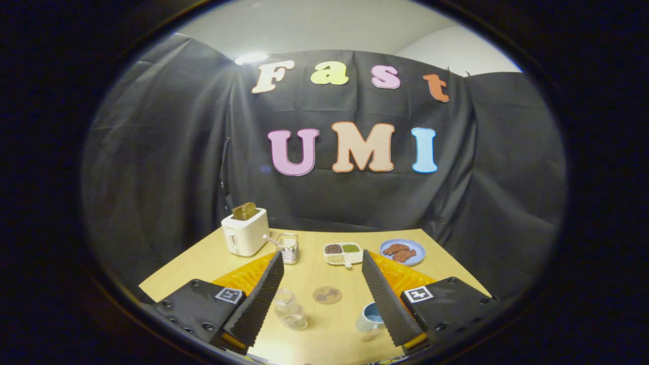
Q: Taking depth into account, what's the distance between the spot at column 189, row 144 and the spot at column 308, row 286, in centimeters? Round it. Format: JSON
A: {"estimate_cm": 105}
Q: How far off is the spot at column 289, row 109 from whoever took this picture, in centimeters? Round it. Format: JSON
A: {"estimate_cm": 87}
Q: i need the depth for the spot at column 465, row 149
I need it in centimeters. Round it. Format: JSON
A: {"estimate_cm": 85}
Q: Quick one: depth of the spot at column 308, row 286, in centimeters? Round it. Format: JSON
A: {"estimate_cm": 43}
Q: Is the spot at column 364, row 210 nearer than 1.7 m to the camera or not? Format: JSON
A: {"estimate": true}
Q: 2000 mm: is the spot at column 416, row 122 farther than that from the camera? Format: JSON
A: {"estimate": false}
